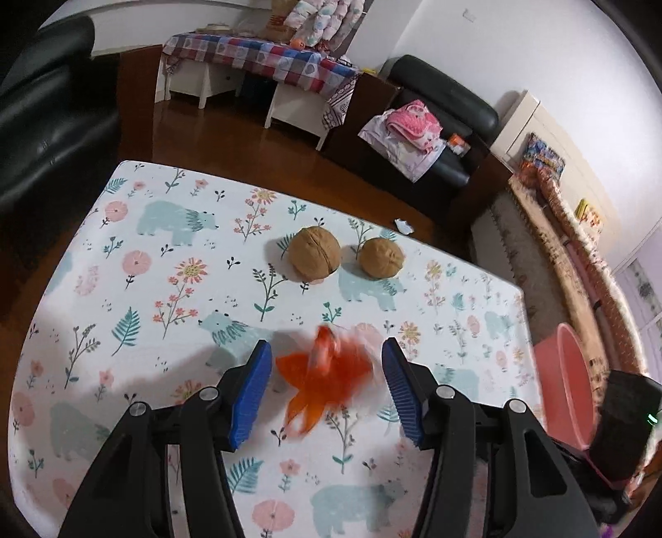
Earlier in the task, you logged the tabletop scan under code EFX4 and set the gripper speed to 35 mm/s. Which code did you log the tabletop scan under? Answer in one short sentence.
The tabletop scan was logged under code EFX4.

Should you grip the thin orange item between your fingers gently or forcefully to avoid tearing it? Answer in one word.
Gently

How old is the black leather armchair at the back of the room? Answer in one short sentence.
I can't tell the armchair's age from this photo.

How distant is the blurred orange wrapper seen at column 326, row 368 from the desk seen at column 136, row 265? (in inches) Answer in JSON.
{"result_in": 6}

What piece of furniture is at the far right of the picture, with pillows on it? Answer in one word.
Bed

